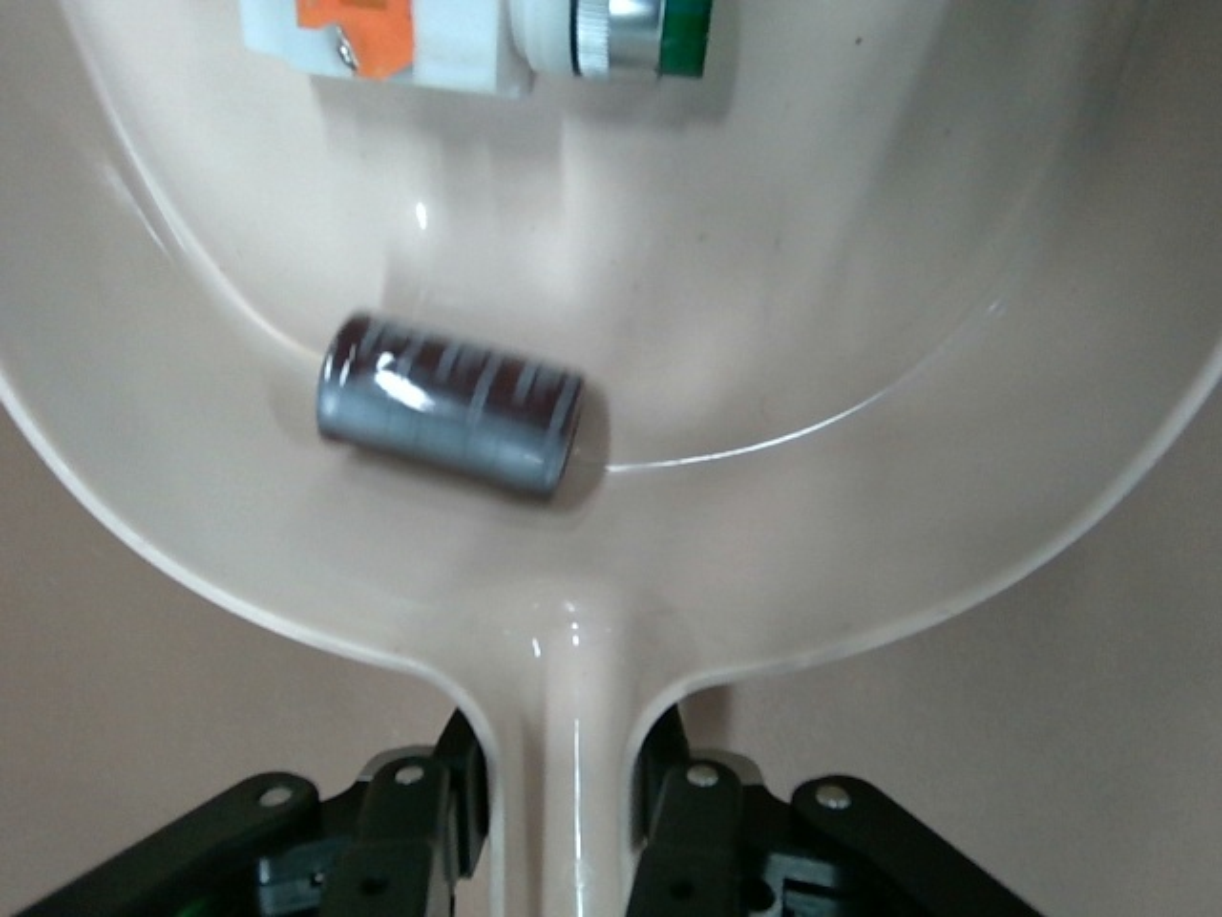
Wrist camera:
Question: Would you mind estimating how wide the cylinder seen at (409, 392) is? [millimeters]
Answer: 26 mm

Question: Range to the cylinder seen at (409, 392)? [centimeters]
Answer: 15.4 cm

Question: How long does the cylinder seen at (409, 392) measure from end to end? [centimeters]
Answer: 5.3 cm

